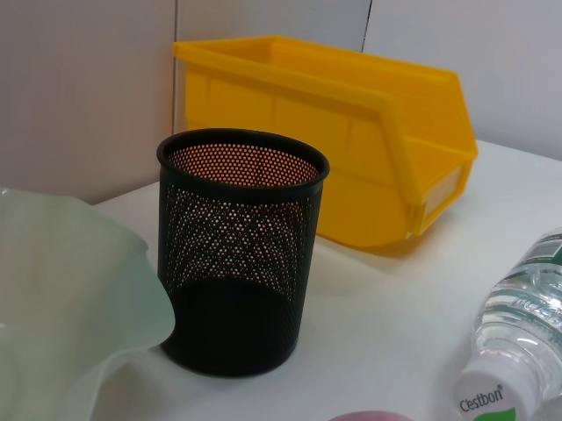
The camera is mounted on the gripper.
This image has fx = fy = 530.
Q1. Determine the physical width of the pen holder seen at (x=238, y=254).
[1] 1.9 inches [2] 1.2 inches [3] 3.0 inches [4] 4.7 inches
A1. 3

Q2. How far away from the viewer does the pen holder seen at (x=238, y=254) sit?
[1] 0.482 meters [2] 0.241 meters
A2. 2

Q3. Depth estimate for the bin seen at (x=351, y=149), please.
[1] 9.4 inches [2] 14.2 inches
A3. 2

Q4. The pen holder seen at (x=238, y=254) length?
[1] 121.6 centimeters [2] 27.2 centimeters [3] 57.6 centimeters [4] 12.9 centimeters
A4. 4

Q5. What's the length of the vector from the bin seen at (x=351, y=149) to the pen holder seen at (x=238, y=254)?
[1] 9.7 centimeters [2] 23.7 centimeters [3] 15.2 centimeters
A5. 3

